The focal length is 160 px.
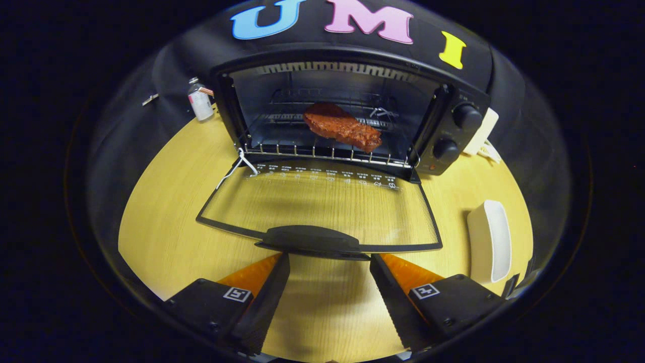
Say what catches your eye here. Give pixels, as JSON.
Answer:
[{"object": "toaster oven", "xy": [347, 111]}, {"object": "lowered glass door", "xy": [323, 207]}, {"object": "door handle", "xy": [310, 239]}, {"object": "table", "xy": [167, 212]}]

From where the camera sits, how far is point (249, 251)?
0.170 meters

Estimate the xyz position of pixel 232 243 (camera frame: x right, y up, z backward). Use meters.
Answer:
(-0.120, -0.081, -0.174)

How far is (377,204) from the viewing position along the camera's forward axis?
0.212 meters

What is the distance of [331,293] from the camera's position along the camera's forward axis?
0.471ft

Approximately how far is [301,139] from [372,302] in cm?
28.7

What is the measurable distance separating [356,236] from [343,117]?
0.170 meters

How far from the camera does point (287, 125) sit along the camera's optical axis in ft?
0.899

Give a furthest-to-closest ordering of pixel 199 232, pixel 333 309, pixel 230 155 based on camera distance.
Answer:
1. pixel 230 155
2. pixel 199 232
3. pixel 333 309

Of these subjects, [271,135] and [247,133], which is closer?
[247,133]

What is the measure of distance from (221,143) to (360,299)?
398 millimetres

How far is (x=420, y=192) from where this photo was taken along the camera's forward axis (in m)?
0.224

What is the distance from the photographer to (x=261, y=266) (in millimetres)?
111

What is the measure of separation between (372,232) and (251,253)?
150 millimetres

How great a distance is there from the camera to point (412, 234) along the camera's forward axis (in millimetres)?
186

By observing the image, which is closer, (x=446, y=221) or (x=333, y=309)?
(x=333, y=309)

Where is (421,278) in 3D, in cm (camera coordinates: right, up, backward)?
(6.3, -7.0, -8.2)

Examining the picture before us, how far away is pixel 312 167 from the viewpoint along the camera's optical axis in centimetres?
24.8
